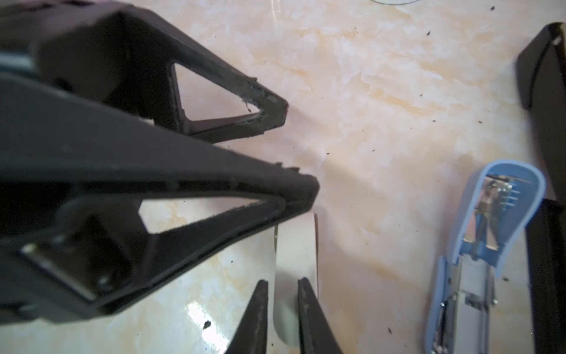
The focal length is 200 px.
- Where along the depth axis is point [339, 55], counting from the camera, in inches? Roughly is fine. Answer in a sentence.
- Point [339, 55] is at a depth of 8 inches.
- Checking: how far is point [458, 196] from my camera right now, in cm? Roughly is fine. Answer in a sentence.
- Point [458, 196] has a depth from the camera of 14 centimeters.
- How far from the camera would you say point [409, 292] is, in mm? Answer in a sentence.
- In camera coordinates, point [409, 292] has a depth of 123 millimeters.
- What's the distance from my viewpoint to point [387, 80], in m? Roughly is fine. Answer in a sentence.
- Point [387, 80] appears at a camera distance of 0.19 meters.
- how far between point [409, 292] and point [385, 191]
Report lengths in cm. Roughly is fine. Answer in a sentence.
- The straight-line distance between point [409, 292] and point [385, 191] is 6 centimeters.
